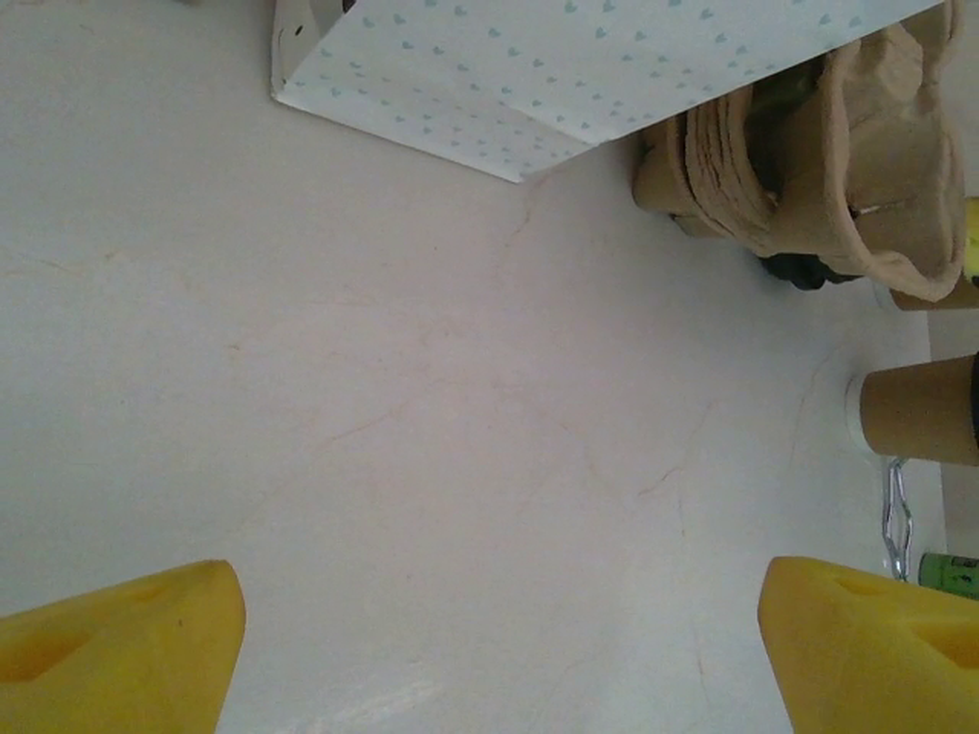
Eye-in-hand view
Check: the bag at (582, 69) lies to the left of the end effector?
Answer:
No
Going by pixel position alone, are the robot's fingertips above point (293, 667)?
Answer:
Yes
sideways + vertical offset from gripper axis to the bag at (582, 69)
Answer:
Right: 25 mm, up: 74 mm
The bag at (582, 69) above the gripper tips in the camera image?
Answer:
Yes
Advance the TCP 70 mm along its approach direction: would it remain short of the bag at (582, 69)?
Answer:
Yes
